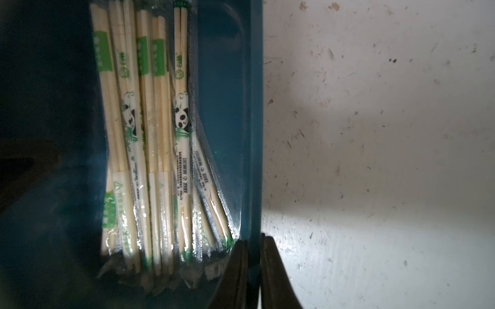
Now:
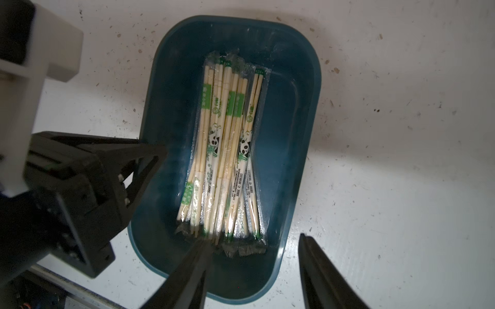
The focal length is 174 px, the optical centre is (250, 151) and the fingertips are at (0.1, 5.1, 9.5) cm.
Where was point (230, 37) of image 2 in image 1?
out of view
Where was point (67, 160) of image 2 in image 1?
out of view
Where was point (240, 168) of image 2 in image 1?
[182, 150]
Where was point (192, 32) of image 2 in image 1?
out of view
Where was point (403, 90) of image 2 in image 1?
[426, 31]
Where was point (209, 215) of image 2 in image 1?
[148, 233]
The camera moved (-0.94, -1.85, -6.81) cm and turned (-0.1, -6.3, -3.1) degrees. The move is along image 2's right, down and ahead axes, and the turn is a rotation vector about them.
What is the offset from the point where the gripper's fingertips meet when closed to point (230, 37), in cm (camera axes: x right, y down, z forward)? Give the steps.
In image 1: out of view, so can't triangulate
Depth by eye ≈ 17.5 cm
Right of the camera ≈ -2.0 cm
Down from the camera ≈ -10.8 cm
Offset = (right, down, depth) - fingertips = (-2.0, -10.8, 17.5) - (0.1, 5.1, 9.5) = (-2.1, -15.9, 8.0) cm
If I closed now, would that point be between the fingertips? no
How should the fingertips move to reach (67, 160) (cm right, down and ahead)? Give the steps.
In image 1: out of view, so can't triangulate
Depth by eye ≈ 10.1 cm
Right of the camera = (x - centre x) * depth / focal length = (67 - 250) * 10.1 / 174 = -10.6 cm
Down from the camera = (y - centre y) * depth / focal length = (160 - 151) * 10.1 / 174 = 0.5 cm
Offset = (right, down, depth) - fingertips = (-10.6, 0.5, 10.1) - (0.1, 5.1, 9.5) = (-10.7, -4.6, 0.6) cm
If I closed now, would that point be between the fingertips? no
